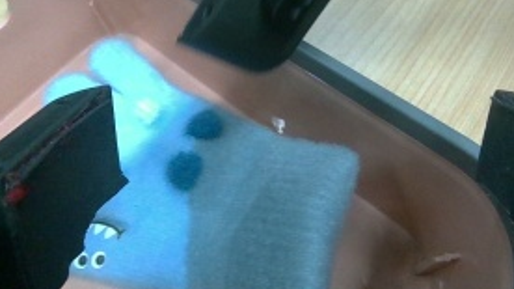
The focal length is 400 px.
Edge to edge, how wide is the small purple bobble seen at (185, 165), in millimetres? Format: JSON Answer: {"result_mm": 13}
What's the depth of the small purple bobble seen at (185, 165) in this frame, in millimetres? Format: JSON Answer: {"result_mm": 144}
